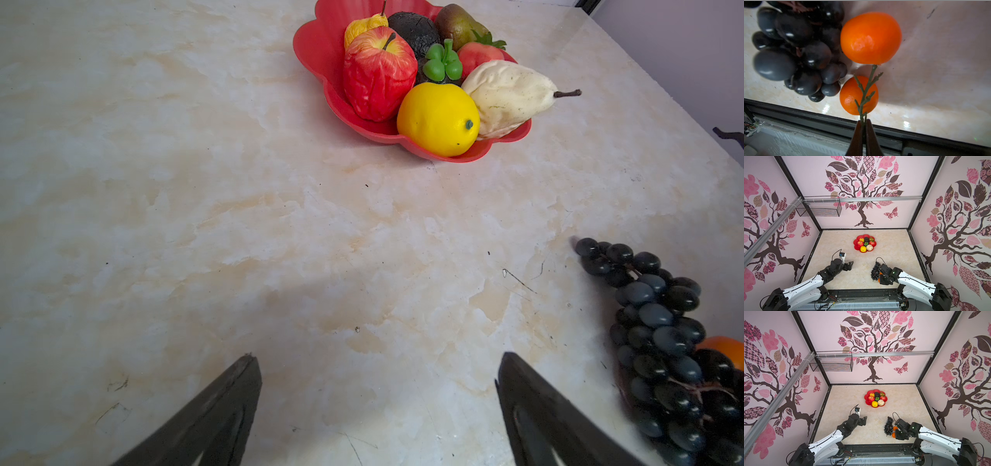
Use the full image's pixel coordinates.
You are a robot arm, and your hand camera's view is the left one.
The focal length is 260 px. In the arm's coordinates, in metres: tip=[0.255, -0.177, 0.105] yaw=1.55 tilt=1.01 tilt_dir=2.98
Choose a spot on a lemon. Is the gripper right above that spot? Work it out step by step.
Lemon: at (439, 118)
Where the gripper would land: (347, 378)
Offset right in the image ≈ 0.059 m
Offset up in the image ≈ 0.171 m
Image right, in the arm's axes = (cos(yaw), sin(yaw)) = (cos(1.55), sin(1.55)) = (0.021, 1.000)
Image up, in the arm's axes = (-sin(yaw), cos(yaw)) = (-1.000, 0.021)
Move = offset right * image right + offset up * image up = 0.059 * (0.021, 1.000) + 0.171 * (-1.000, 0.021) = (-0.170, 0.063) m
Goal = tip + move = (0.255, -0.177) + (-0.170, 0.063) = (0.085, -0.114) m
Length of the move = sqrt((-0.170)^2 + 0.063^2) = 0.181 m
Lined up (within 0.02 m)? 0.181 >= 0.02, so no
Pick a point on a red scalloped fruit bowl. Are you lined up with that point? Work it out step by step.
Red scalloped fruit bowl: at (318, 40)
Where the gripper would land: (347, 378)
Offset right in the image ≈ -0.048 m
Offset up in the image ≈ 0.276 m
Image right, in the arm's axes = (cos(yaw), sin(yaw)) = (cos(1.55), sin(1.55)) = (0.021, 1.000)
Image up, in the arm's axes = (-sin(yaw), cos(yaw)) = (-1.000, 0.021)
Move = offset right * image right + offset up * image up = -0.048 * (0.021, 1.000) + 0.276 * (-1.000, 0.021) = (-0.277, -0.042) m
Goal = tip + move = (0.255, -0.177) + (-0.277, -0.042) = (-0.022, -0.219) m
Length of the move = sqrt((-0.277)^2 + (-0.042)^2) = 0.280 m
Lined up (within 0.02 m)? 0.280 >= 0.02, so no
